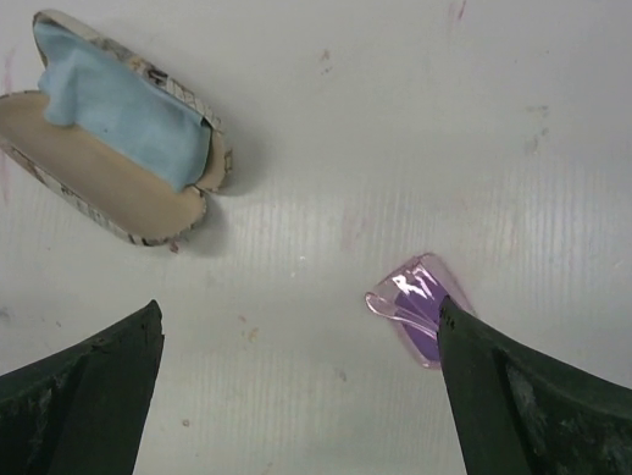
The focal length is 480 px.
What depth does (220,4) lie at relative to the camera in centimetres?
32.3

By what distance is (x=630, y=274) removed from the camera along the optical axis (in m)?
0.256

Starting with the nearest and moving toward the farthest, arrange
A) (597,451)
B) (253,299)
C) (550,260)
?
(597,451), (550,260), (253,299)

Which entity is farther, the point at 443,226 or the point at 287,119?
the point at 287,119

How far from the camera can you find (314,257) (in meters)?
0.294

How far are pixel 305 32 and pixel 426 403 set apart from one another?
239 mm

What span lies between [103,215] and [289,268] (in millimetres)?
111

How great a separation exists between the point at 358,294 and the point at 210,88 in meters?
0.166

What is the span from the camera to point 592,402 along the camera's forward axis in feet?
0.238

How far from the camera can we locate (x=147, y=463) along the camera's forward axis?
12.00 inches

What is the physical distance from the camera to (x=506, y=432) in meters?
0.094

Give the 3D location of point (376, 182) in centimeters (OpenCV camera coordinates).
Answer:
(3.6, -3.3, 29.0)

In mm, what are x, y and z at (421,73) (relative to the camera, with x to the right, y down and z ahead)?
(64, -98, 291)

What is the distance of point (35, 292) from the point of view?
0.333 m

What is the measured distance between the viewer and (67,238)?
332mm

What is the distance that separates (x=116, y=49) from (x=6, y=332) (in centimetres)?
21.2

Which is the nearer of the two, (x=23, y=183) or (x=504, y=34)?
(x=504, y=34)
